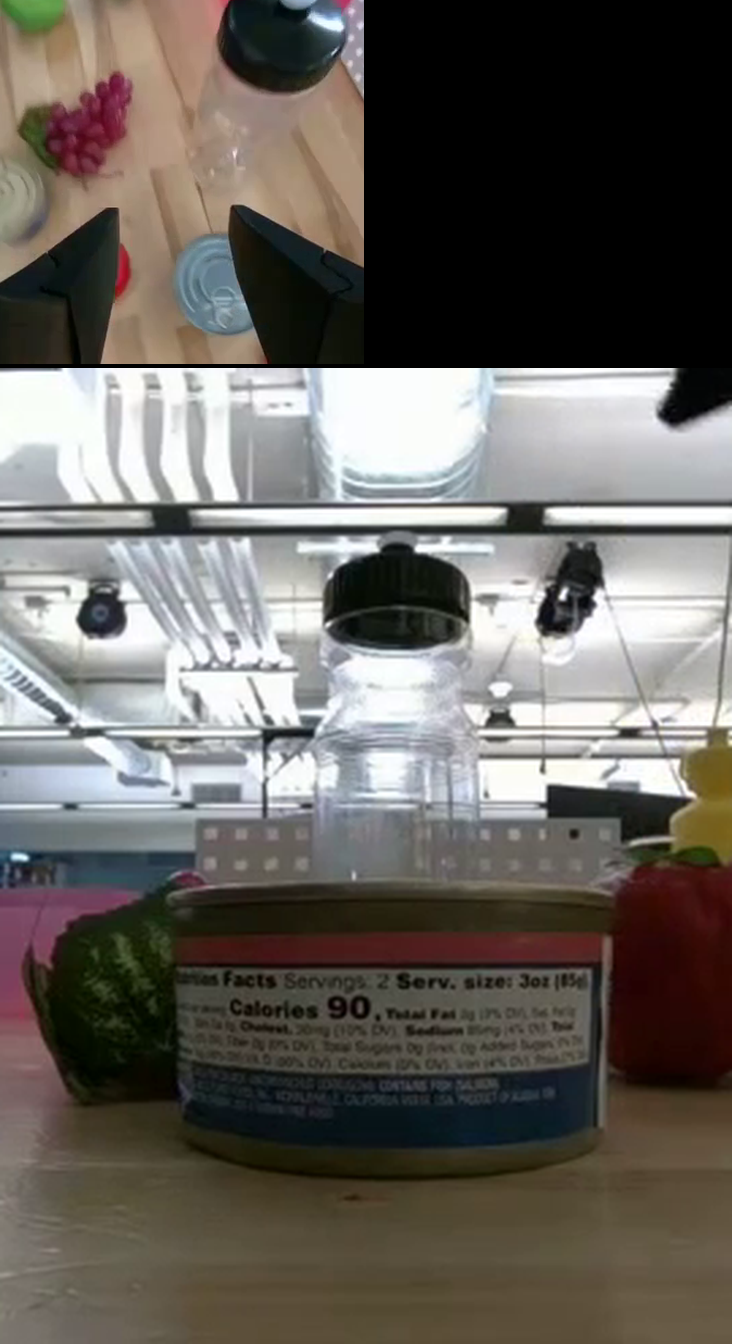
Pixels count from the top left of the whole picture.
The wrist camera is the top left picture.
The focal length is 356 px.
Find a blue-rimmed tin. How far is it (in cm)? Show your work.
Position in the image: (210, 289)
Opposite edges: (194, 238), (221, 334)
Apparent size = sqrt((221 - 194)^2 + (334 - 238)^2) = 100 px
Real size ≈ 8.0 cm
Depth = focal length * real size / apparent size = 356 * 8.0 / 100 = 28.5 cm
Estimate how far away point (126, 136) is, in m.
0.392
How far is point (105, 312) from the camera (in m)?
0.087
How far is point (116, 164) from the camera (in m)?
0.379
